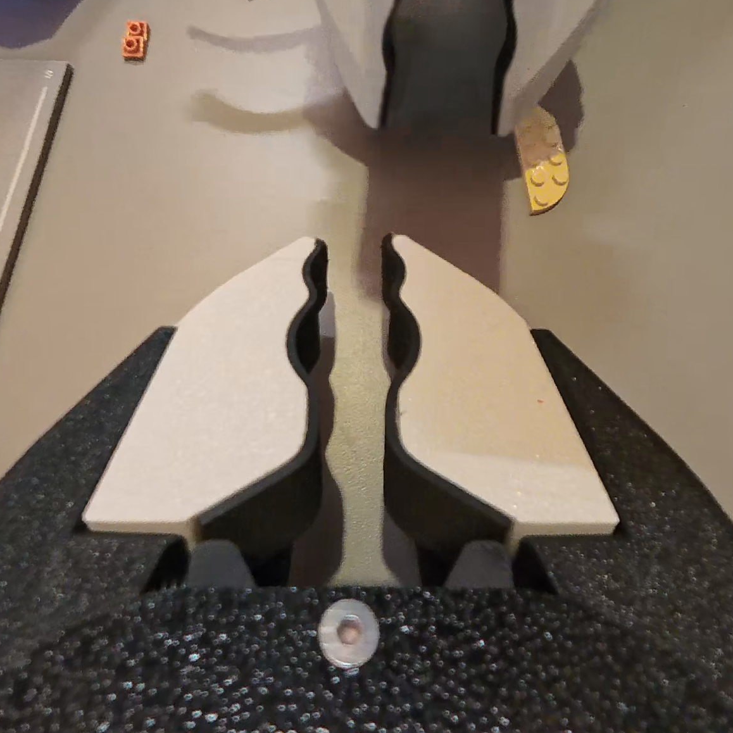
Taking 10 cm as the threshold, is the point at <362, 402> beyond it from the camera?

Yes.

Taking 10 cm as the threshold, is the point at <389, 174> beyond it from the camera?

Yes.

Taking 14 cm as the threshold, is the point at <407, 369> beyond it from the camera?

No.

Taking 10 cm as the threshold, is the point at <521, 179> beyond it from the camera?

Yes.

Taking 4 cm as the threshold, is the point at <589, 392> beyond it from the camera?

Yes.

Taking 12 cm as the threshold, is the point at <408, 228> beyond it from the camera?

Yes.

